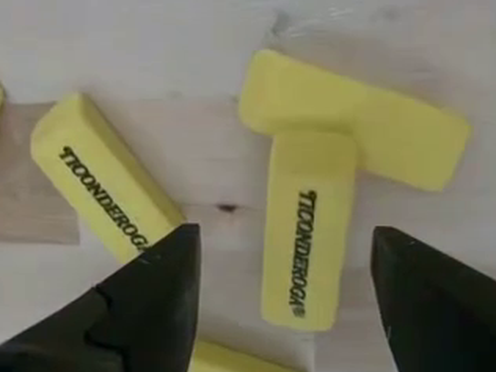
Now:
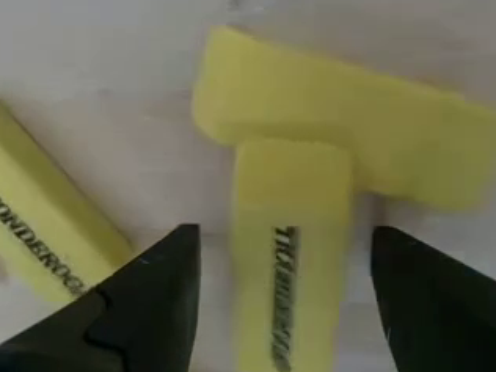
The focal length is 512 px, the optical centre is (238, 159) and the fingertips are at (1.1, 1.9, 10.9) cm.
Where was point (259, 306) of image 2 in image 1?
[284, 258]
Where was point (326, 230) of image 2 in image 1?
[336, 199]
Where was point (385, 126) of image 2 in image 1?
[380, 124]
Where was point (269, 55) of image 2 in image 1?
[298, 71]
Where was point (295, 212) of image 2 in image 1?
[314, 184]
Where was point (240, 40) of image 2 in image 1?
[277, 59]
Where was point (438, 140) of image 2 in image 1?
[418, 135]
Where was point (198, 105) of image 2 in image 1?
[243, 106]
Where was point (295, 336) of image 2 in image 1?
[310, 284]
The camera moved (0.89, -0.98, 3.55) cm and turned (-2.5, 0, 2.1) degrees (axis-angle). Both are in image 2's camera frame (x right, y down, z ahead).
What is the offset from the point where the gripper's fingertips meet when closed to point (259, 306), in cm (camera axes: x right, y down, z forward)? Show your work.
Match in image 1: (284, 258)
Lens distortion: small
Corrected for the turn = (284, 258) rotated by (2.5, 0, -2.1) degrees = (287, 233)
Disparity in y = 233 − 306 = -73 px
Pixels from centre = 233 − 159 = 74 px
Depth = (focal length × move down − pixels from centre × move ahead) / disparity = (512 × (-0.98) − 74 × 3.55) / (-73) = (-501.76 − 262.7) / (-73) = -764.46 / (-73) = 10.5 cm
Right of the camera = (x − centre x) × depth / focal length = (259 − 238) × 10.5 / 512 = 0.4 cm
Down from the camera = (y − centre y) × depth / focal length = (306 − 159) × 10.5 / 512 = 3.0 cm
From the fingertips = (right, down, depth) − fingertips = (0.4, 3.0, 10.5) − (1.1, 1.9, 10.9) = (-0.7, 1.1, -0.4) cm
If I closed now, would that point be between the fingertips? yes
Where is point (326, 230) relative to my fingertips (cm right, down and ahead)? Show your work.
Match in image 1: (336, 199)
Lens distortion: small
Corrected for the turn = (336, 199) rotated by (2.5, 0, -2.1) degrees = (337, 173)
Disparity in y = 173 − 230 = -57 px
Pixels from centre = 173 − 159 = 14 px
Depth = (focal length × move down − pixels from centre × move ahead) / disparity = (512 × (-0.98) − 14 × 3.55) / (-57) = (-501.76 − 49.7) / (-57) = -551.46 / (-57) = 9.7 cm
Right of the camera = (x − centre x) × depth / focal length = (326 − 238) × 9.7 / 512 = 1.7 cm
Down from the camera = (y − centre y) × depth / focal length = (230 − 159) × 9.7 / 512 = 1.3 cm
From the fingertips = (right, down, depth) − fingertips = (1.7, 1.3, 9.7) − (1.1, 1.9, 10.9) = (0.6, -0.6, -1.2) cm
If I closed now, would that point be between the fingertips? yes
